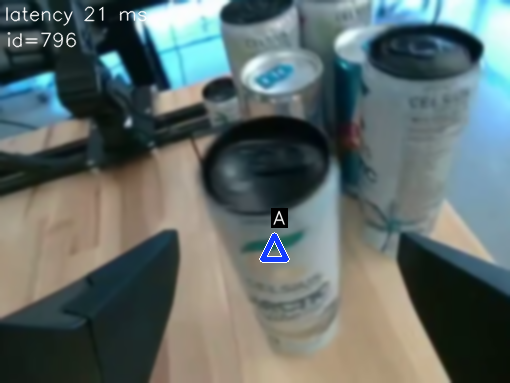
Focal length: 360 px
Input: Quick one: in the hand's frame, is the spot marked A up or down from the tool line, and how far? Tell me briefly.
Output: That's 1.8 cm down, gripper frame.
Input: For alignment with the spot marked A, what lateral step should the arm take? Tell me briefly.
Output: Approximately 0.7 cm left.
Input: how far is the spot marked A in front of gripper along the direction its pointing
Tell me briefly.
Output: The spot marked A is 2.9 cm ahead.
